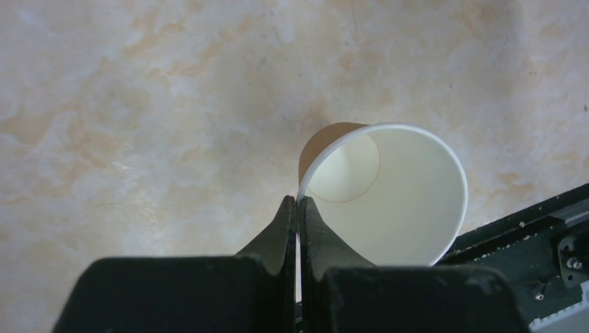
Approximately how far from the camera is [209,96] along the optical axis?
24.8 cm

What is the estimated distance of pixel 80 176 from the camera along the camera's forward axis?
0.245 m

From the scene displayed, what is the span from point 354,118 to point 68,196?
0.253 m

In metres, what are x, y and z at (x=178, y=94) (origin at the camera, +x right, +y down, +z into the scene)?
(-0.099, -0.059, 0.244)

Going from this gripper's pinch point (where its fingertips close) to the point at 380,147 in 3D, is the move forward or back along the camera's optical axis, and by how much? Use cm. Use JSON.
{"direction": "forward", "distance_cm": 5.8}

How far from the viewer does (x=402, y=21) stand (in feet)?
0.853

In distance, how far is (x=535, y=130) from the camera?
0.306 metres

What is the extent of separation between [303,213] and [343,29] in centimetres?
19.2

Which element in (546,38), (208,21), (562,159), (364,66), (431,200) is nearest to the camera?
(431,200)

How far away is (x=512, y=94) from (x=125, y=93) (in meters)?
0.353

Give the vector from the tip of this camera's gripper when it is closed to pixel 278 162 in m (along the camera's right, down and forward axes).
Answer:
(-0.019, -0.023, 0.120)

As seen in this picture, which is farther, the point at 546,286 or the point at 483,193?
the point at 546,286

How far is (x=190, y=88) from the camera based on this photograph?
24.4 cm

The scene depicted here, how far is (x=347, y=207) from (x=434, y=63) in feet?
0.533

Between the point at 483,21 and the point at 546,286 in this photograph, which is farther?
the point at 546,286

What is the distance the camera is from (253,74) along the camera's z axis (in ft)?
0.819

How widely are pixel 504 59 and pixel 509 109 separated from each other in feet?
0.161

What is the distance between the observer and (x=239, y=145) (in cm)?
26.1

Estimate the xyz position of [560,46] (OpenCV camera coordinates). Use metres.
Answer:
(0.255, -0.118, 0.290)

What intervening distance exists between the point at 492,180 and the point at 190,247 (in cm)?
31.0

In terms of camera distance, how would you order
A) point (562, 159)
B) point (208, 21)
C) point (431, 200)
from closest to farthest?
point (431, 200)
point (208, 21)
point (562, 159)

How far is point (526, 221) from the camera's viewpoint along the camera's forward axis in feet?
1.108

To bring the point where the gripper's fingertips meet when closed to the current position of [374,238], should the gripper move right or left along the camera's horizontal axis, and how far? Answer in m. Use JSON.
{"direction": "right", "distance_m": 0.047}

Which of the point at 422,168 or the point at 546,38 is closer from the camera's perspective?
the point at 422,168

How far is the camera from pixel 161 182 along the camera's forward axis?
257 millimetres

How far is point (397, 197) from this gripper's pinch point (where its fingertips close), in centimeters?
7.8

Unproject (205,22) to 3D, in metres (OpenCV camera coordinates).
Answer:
(-0.074, -0.114, 0.235)
